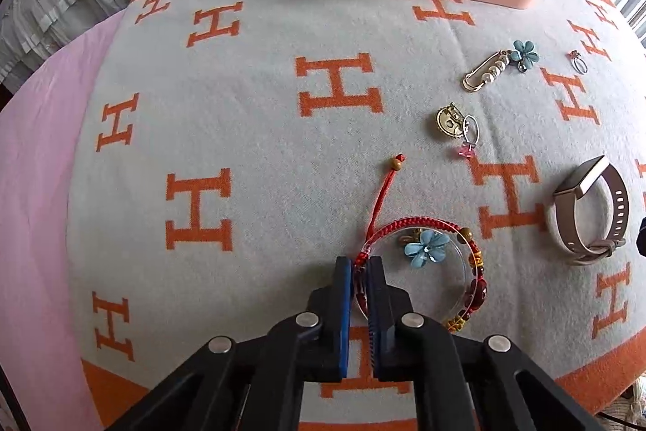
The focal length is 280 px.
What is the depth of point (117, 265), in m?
0.131
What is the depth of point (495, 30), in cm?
16.4
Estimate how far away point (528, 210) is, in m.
0.134
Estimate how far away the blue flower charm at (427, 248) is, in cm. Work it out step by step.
Real size ≈ 1.5 cm
Edge pixels: (422, 230), (431, 260)
Size in pixels = sqrt((431 - 422)^2 + (260 - 230)^2) = 31 px
Distance = focal length * real size / size in pixels = 280 * 1.5 / 31 = 13.5 cm
